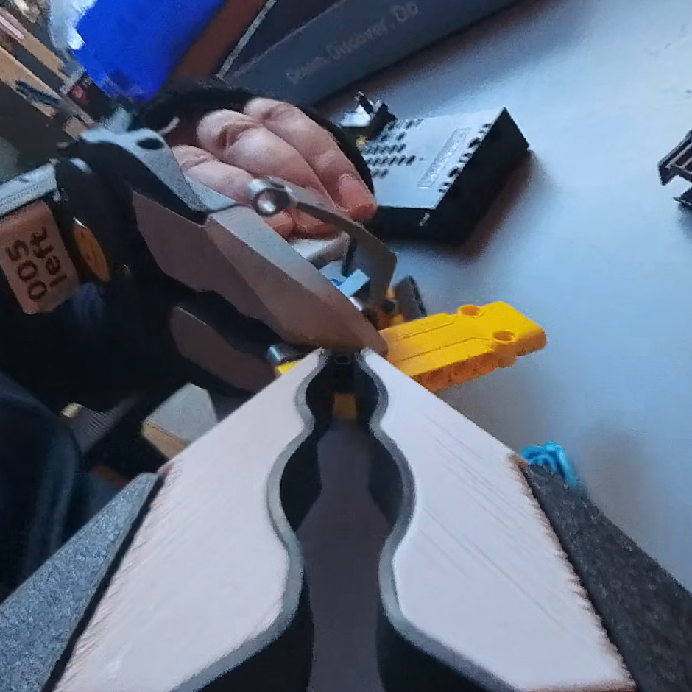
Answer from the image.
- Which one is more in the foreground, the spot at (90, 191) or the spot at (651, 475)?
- The nearer one is the spot at (651, 475).
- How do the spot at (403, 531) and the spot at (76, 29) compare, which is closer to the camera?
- The closer one is the spot at (403, 531).
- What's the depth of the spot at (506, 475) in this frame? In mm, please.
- The camera is 94 mm from the spot at (506, 475).
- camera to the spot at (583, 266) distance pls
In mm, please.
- Roughly 223 mm.
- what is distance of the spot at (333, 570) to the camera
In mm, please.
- The spot at (333, 570) sits about 219 mm away.
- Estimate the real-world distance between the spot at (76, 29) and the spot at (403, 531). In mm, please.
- Close to 793 mm.
